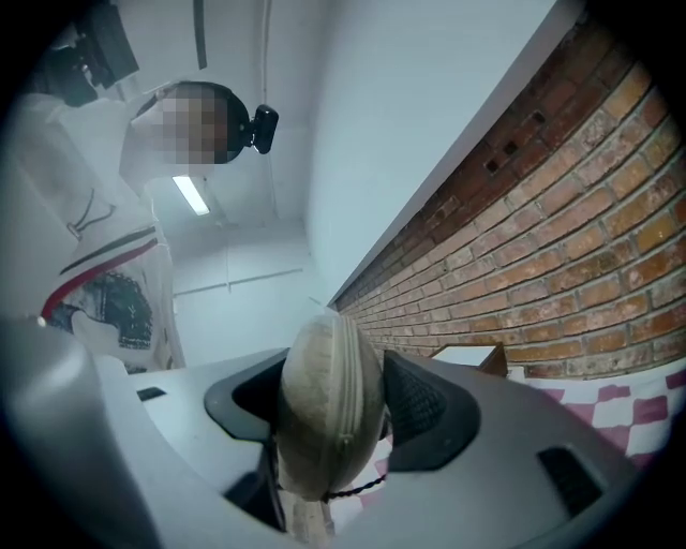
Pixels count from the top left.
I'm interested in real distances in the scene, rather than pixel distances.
* **Euclidean distance the spot at (x=298, y=138) to the spot at (x=465, y=326):** 2.10 meters
* **the spot at (x=269, y=188) ↔ the spot at (x=401, y=201) distance:** 2.08 meters
* **Distance (the spot at (x=318, y=241), the spot at (x=436, y=394)):** 1.93 meters
* **nearer the camera, the spot at (x=269, y=188) or the spot at (x=298, y=299):** the spot at (x=269, y=188)
* **depth at the spot at (x=465, y=326):** 0.50 meters
* **camera distance the spot at (x=318, y=241) minus the spot at (x=436, y=394):** 1.85 meters
